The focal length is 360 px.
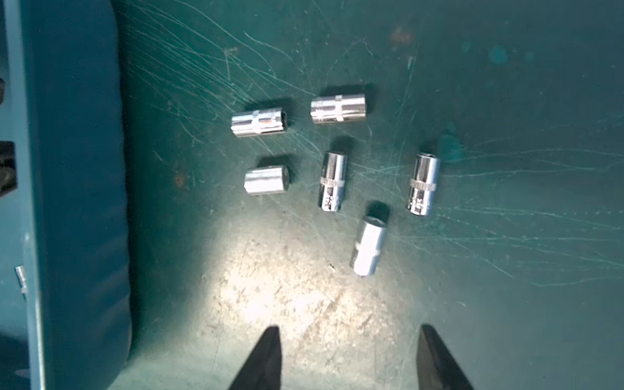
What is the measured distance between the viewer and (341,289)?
19.0cm

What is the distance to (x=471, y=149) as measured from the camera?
0.542 feet

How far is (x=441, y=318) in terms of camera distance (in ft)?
0.595

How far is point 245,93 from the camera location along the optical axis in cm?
18.5

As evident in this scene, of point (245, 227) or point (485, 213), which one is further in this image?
point (245, 227)

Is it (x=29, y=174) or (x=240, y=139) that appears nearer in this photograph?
(x=29, y=174)

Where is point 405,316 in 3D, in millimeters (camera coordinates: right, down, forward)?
(48, 56, 185)

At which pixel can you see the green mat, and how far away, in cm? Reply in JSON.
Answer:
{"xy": [606, 12], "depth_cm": 14.3}

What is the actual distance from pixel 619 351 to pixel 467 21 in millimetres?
161

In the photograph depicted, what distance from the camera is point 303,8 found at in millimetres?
172

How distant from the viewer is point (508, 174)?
163 mm

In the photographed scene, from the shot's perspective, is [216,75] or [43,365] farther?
[216,75]

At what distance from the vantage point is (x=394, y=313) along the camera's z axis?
0.611ft

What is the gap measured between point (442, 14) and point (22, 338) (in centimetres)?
29.0

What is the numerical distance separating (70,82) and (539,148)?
0.680 feet

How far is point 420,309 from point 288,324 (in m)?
0.070

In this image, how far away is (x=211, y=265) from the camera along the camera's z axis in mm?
205

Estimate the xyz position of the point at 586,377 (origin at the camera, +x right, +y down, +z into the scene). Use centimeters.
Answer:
(13.1, 8.1, 17.1)
